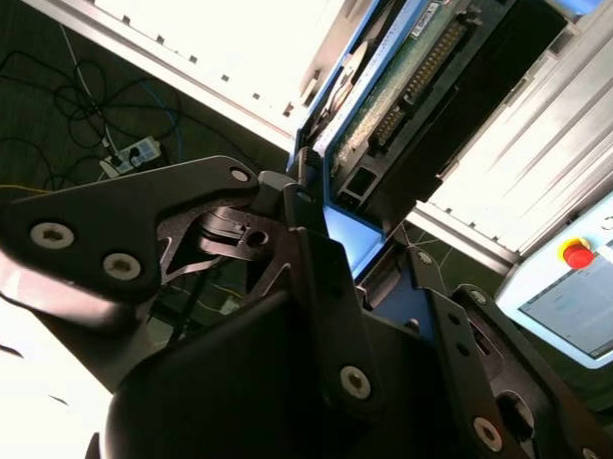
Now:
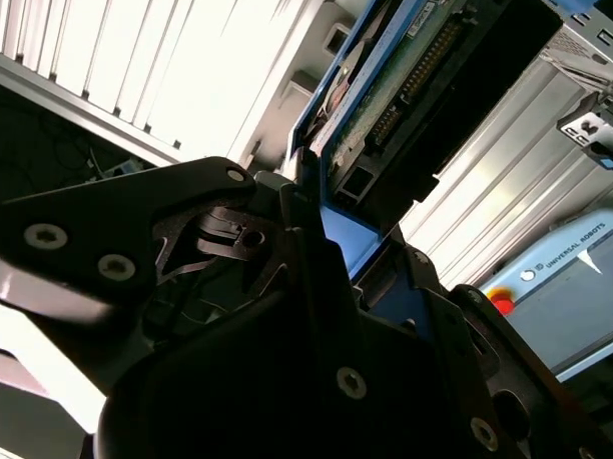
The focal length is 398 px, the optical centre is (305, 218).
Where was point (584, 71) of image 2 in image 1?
out of view
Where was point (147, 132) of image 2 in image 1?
[193, 62]
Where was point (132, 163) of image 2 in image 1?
[149, 141]
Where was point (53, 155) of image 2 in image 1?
[68, 133]
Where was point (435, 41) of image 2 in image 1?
moved
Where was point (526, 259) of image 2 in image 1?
[606, 206]
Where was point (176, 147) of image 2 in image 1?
[224, 80]
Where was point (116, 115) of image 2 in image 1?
[159, 42]
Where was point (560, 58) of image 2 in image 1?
out of view
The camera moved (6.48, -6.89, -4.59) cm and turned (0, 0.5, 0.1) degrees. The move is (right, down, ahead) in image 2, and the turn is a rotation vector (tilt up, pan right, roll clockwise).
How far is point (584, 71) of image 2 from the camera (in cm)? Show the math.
In image 1: out of view, so can't triangulate
Estimated depth ~ 33.6 cm
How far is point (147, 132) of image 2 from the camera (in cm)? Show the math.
In image 1: (193, 62)
Lens distortion: small
Corrected for the turn = (193, 62) rotated by (0, -0.5, -0.1) degrees = (189, 62)
Disparity in y = 62 - 132 = -70 px
Pixels from centre = 62 - 218 = -156 px
Depth = (focal length * move down - pixels from centre * move ahead) / disparity = (398 * (-6.89) - (-156) * (-4.59)) / (-70) = (-2742.22 - 716.04) / (-70) = -3458.26 / (-70) = 49.4 cm
